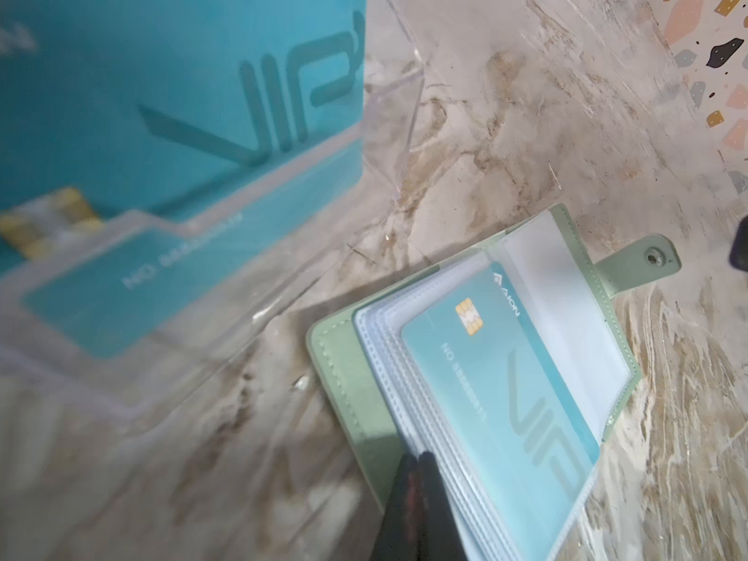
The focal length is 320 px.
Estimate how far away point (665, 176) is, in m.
0.318
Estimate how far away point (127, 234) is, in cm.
6.0
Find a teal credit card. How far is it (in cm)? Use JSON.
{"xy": [474, 343], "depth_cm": 11.5}
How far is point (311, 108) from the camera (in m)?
0.083
